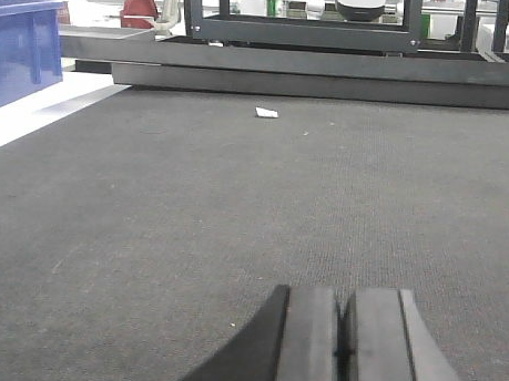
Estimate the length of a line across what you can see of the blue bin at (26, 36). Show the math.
Real span ≈ 15.0 cm
Endpoints: (26, 0), (26, 95)
Apparent span = 95 - 0 = 95 px
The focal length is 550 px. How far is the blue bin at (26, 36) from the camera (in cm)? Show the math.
Depth = focal length · real span / apparent span = 550 · 15.0 / 95 = 86.8 cm
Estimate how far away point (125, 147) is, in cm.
67.4
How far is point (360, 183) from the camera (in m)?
0.597
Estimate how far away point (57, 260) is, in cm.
41.2
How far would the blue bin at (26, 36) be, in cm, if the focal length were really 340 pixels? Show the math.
Depth = focal length · real span / apparent span = 340 · 15.0 / 95 = 53.7 cm
